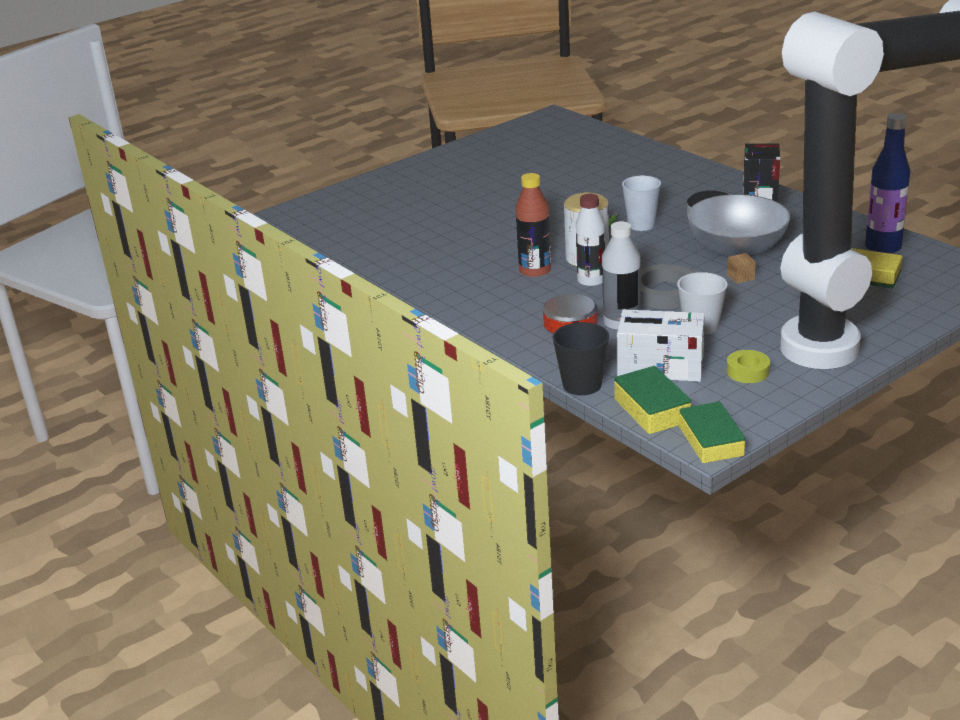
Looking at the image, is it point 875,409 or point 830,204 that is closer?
point 830,204

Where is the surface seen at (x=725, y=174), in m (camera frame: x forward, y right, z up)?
(2.491, 0.471, 0.356)

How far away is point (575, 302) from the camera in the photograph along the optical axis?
202.9 cm

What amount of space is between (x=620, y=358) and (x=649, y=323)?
66mm

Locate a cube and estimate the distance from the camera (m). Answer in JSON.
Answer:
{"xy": [741, 268], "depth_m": 2.108}

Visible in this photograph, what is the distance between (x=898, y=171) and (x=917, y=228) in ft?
5.179

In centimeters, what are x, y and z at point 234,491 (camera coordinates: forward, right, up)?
(224.1, -42.4, -22.7)

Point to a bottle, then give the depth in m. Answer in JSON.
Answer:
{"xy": [533, 228], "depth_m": 2.140}

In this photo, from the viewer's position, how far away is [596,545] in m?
2.525

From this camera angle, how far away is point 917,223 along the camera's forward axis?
3612 mm

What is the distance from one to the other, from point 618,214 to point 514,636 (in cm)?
98.2

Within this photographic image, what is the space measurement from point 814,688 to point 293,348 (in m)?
1.060

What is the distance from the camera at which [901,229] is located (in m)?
2.160

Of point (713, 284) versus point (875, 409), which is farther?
point (875, 409)

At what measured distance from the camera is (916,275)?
82.81 inches

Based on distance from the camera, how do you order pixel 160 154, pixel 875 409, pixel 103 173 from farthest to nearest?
pixel 160 154, pixel 875 409, pixel 103 173

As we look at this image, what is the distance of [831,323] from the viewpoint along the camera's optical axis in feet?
6.121

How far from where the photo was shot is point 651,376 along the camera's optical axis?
1.827m

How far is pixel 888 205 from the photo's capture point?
2129 millimetres
